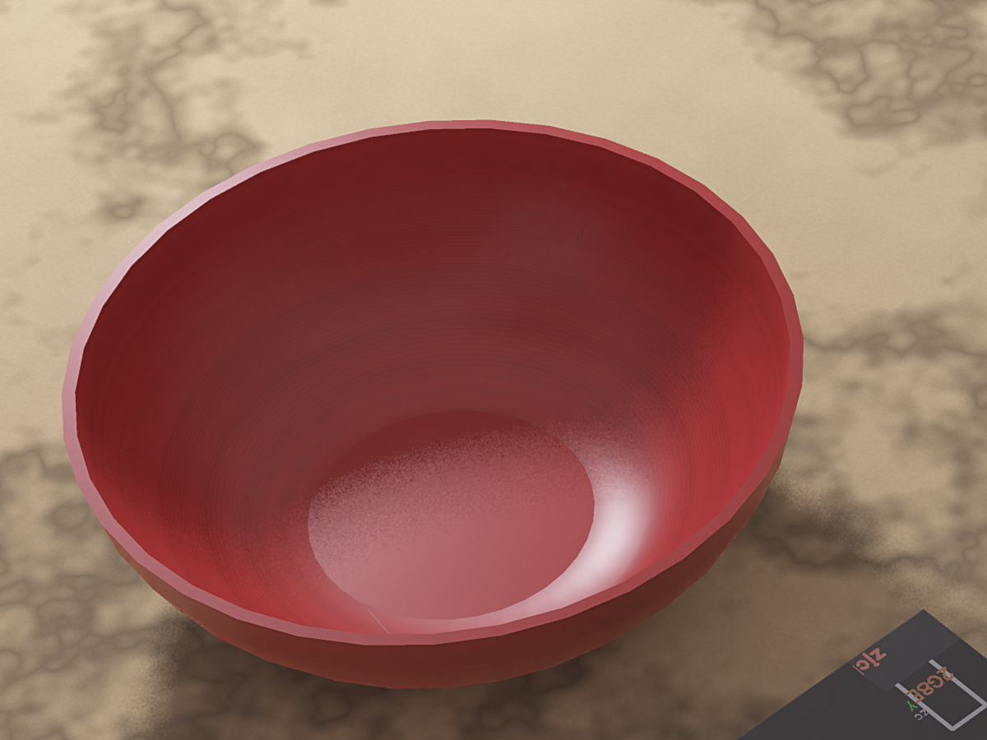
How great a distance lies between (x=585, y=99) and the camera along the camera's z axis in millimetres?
1072

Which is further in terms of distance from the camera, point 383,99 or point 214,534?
point 383,99

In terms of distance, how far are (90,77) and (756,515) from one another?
0.775 ft

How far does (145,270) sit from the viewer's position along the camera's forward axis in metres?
0.971

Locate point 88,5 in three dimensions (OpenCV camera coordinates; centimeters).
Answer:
(-10.7, -9.6, 111.6)

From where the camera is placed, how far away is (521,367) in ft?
3.267

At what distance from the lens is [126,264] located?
0.967 meters

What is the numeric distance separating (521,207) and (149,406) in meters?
0.101

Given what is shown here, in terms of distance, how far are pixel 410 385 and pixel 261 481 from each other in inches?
1.77

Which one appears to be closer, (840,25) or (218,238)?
(218,238)

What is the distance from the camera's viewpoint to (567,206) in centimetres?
99.3

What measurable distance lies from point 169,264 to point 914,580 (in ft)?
0.609

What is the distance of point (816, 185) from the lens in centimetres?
104.2

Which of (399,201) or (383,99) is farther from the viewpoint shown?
(383,99)

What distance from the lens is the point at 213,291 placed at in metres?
0.986

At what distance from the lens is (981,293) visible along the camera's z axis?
3.312 feet

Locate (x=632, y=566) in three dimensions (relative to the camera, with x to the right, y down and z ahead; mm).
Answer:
(31, 44, 947)

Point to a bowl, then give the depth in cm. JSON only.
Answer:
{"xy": [435, 400], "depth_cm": 99.3}
